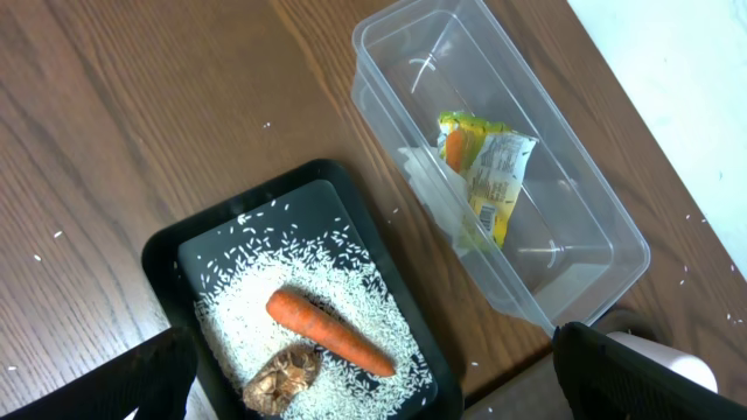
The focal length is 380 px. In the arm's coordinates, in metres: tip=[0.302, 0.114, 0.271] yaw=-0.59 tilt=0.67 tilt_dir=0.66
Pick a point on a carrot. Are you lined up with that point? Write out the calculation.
Carrot: pixel (292, 310)
Spot straight below the gripper: (302, 293)
Offset right in the picture ~ -0.011 m
Offset up in the picture ~ -0.013 m
Picture right, in the arm's axes = (cos(yaw), sin(yaw)) = (cos(-0.59), sin(-0.59)) = (0.831, -0.556)
Picture up, in the arm's axes = (-sin(yaw), cos(yaw)) = (0.556, 0.831)
Move = offset right * picture right + offset up * picture up = -0.011 * (0.831, -0.556) + (-0.013) * (0.556, 0.831) = (-0.016, -0.005) m
Target = tip + move = (0.302, 0.114) + (-0.016, -0.005) = (0.286, 0.109) m
Distance to move = sqrt((-0.016)**2 + (-0.005)**2) = 0.017 m
Lined up (within 0.02 m)? 0.017 < 0.02, so yes
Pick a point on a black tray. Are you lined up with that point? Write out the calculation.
Black tray: pixel (175, 291)
Spot straight below the gripper: (302, 293)
Offset right in the picture ~ -0.112 m
Offset up in the picture ~ 0.002 m
Picture right, in the arm's axes = (cos(yaw), sin(yaw)) = (cos(-0.59), sin(-0.59)) = (0.831, -0.556)
Picture up, in the arm's axes = (-sin(yaw), cos(yaw)) = (0.556, 0.831)
Move = offset right * picture right + offset up * picture up = -0.112 * (0.831, -0.556) + 0.002 * (0.556, 0.831) = (-0.092, 0.064) m
Target = tip + move = (0.302, 0.114) + (-0.092, 0.064) = (0.210, 0.178) m
Distance to move = sqrt((-0.092)**2 + 0.064**2) = 0.112 m
Lined up (within 0.02 m)? 0.112 >= 0.02, so no
